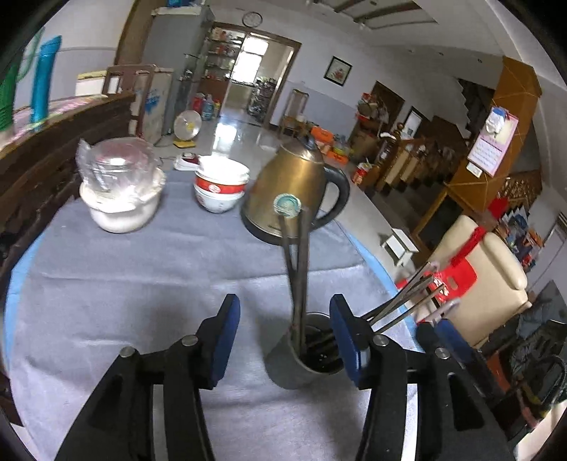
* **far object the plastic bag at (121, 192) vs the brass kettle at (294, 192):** the brass kettle
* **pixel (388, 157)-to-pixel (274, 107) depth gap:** 107 cm
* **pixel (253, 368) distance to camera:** 27 cm
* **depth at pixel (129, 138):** 32 cm
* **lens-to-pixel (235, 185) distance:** 44 cm
